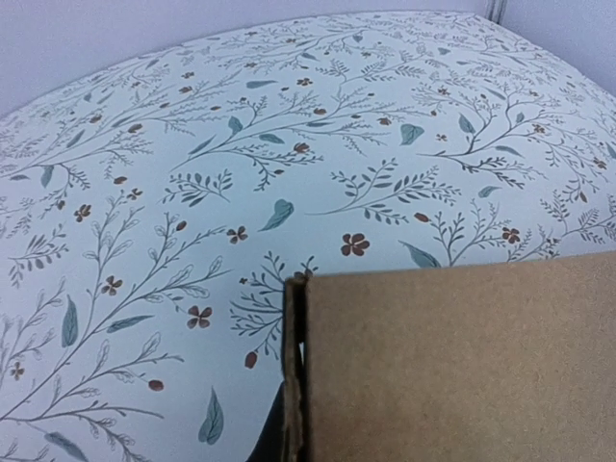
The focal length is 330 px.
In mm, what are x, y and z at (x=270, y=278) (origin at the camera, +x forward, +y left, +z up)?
(172, 18, -28)

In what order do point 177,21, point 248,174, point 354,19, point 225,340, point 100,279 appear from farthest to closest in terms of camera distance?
point 354,19
point 177,21
point 248,174
point 100,279
point 225,340

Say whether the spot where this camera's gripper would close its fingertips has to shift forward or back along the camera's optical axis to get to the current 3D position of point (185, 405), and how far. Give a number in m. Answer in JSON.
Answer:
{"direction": "forward", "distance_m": 0.037}

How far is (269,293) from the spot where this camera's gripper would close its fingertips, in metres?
0.079

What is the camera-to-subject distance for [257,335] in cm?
15.2

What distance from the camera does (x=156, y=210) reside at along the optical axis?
206 millimetres

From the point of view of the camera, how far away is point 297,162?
230mm

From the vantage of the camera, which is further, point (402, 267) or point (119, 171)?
point (119, 171)

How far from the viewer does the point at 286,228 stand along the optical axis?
193 millimetres

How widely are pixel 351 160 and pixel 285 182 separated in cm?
5.1

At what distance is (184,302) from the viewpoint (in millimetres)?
164

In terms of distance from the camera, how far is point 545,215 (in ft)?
0.631

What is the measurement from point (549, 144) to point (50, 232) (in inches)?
17.06

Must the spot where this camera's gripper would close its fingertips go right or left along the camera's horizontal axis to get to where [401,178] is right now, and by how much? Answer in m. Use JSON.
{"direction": "right", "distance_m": 0.066}

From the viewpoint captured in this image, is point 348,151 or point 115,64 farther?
point 115,64

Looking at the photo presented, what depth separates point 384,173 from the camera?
8.65 inches

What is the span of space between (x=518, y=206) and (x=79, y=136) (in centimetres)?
40.2

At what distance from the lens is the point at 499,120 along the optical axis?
0.265m

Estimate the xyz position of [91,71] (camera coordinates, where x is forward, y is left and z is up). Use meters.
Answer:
(0.393, 0.328, 0.237)

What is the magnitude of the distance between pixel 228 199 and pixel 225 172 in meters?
0.027

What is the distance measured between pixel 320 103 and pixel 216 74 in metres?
0.137

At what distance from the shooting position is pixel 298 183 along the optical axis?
8.49 inches

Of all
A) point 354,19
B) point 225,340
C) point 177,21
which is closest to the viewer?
point 225,340

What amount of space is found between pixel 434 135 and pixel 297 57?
19.7 cm

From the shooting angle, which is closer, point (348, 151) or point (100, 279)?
point (100, 279)

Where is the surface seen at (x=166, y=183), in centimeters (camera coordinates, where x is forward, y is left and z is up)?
(22.2, 10.1, 3.1)

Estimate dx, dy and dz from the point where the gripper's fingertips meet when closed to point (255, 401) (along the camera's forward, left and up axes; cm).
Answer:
(3.9, 2.3, -2.6)
